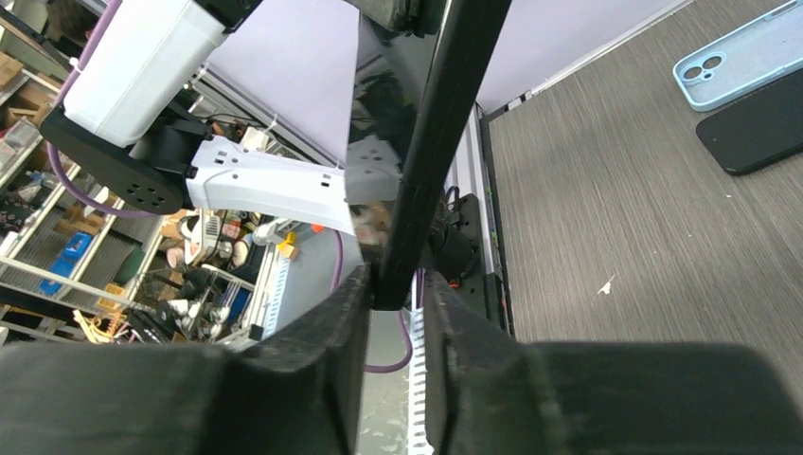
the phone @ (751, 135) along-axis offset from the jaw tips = 21 centimetres.
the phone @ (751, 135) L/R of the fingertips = Right.
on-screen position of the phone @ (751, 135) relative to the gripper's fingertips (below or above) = Above.
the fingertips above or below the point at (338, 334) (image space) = Above.
